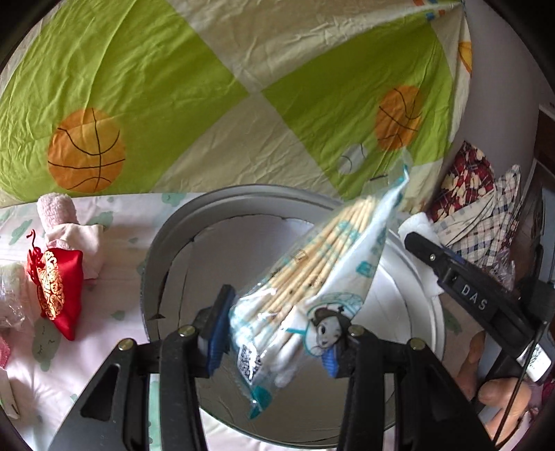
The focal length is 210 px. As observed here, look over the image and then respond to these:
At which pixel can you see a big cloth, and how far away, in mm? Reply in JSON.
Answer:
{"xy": [208, 87], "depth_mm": 214}

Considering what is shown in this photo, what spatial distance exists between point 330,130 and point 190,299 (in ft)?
1.102

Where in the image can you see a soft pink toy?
[66, 222]

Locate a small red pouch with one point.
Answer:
(57, 288)

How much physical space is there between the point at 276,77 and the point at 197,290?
0.285 metres

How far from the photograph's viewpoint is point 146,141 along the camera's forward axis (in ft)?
0.782

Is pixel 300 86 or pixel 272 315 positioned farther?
pixel 300 86

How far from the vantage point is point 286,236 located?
0.914 ft

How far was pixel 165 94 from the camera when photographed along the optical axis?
199mm

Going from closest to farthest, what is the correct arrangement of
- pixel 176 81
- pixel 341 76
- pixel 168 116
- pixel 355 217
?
pixel 355 217, pixel 176 81, pixel 168 116, pixel 341 76

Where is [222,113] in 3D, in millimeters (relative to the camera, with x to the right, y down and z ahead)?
(-68, -172, 255)

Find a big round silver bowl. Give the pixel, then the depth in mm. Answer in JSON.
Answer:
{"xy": [156, 264], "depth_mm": 151}

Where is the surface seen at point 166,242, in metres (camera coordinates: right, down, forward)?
(-0.092, 0.005, 0.170)

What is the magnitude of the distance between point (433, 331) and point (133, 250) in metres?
0.326

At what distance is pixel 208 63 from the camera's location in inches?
7.44

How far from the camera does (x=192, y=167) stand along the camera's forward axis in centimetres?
30.7

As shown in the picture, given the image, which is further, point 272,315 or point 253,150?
point 253,150

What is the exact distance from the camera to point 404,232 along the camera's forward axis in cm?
17.4

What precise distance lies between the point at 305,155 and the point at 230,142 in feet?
0.441

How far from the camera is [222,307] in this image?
3.79 inches

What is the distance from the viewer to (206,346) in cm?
7.3
